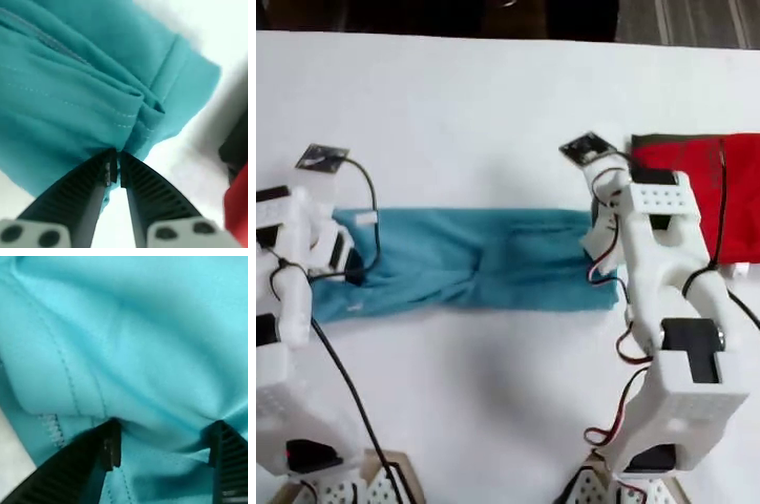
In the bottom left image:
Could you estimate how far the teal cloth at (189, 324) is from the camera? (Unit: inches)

The depth is 4.3 inches.

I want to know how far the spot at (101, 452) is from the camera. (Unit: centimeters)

About 11.2 centimeters from the camera.

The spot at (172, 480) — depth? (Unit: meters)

About 0.134 meters from the camera.

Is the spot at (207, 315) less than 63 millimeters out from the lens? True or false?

False

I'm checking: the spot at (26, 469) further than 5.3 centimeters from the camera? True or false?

True

